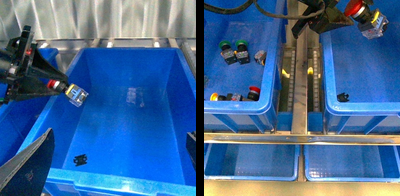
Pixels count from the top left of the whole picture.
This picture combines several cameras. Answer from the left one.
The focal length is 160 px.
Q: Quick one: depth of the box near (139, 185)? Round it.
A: 22 cm
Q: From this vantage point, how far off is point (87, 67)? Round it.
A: 68 cm
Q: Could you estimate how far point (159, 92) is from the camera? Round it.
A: 66 cm
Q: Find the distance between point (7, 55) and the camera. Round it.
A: 25 cm
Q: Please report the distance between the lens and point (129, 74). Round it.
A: 68 cm
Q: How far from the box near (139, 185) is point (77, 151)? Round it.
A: 29 cm
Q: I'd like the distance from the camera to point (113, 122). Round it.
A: 56 cm
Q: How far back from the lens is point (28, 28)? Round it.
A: 26 cm
